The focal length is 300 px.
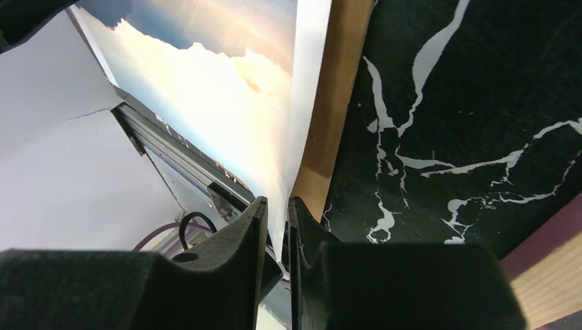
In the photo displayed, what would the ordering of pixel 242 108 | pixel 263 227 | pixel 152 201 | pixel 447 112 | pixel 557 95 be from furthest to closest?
pixel 152 201 > pixel 242 108 > pixel 263 227 > pixel 447 112 > pixel 557 95

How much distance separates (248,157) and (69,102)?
1.077ft

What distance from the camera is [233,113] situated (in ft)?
0.617

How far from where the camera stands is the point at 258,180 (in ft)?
0.750

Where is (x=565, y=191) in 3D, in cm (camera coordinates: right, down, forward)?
(8.0, 0.7, 8.6)

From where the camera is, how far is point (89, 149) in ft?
1.441

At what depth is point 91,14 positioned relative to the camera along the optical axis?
25.0cm

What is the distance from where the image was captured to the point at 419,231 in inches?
5.62

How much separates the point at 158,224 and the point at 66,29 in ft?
1.251

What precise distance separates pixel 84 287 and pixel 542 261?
0.104 m

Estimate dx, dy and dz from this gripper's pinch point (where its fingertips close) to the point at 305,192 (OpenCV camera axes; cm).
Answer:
(1.7, -0.2, 3.8)

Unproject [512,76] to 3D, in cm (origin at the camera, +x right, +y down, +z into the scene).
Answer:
(5.8, -2.4, 7.7)

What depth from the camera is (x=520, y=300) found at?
3.65 inches

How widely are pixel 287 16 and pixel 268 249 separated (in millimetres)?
228

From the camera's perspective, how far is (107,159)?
1.536 feet

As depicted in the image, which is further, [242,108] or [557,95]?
[242,108]

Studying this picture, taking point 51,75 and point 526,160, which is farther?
point 51,75

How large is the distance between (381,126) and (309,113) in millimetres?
35

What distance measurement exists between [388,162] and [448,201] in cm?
2.8

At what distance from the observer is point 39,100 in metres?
0.366

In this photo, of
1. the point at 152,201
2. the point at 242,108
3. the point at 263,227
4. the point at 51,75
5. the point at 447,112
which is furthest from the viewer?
the point at 152,201

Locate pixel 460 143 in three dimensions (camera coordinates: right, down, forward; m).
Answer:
(0.057, -0.008, 0.099)

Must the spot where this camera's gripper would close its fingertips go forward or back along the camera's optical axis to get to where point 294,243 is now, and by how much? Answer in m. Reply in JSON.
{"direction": "back", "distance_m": 0.058}

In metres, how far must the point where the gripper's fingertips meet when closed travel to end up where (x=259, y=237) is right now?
0.039

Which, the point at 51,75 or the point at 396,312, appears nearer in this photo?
the point at 396,312

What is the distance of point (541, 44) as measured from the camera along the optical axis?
0.069 metres

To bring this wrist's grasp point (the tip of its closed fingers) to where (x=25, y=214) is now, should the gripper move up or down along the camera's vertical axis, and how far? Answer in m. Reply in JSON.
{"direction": "down", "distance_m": 0.048}
